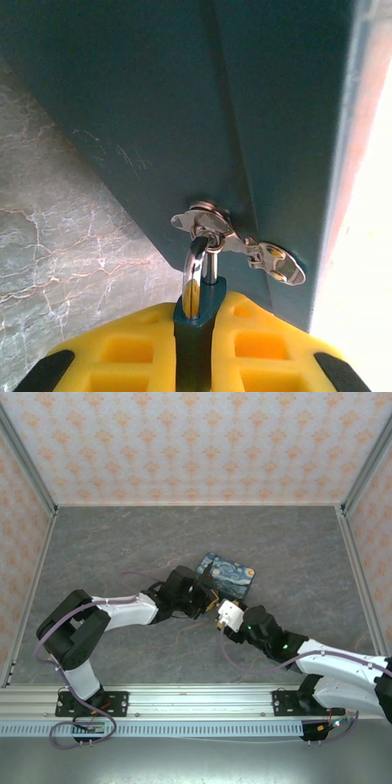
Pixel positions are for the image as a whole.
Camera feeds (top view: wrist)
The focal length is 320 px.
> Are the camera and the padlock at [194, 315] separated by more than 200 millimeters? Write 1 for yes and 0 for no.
0
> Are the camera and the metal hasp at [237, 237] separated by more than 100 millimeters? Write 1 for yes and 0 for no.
0
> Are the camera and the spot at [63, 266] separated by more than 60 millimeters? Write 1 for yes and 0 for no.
1
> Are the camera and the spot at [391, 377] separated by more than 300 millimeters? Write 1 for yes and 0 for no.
1
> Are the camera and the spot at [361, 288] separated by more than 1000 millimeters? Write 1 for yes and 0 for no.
0
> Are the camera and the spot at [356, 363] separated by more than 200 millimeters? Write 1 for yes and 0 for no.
1
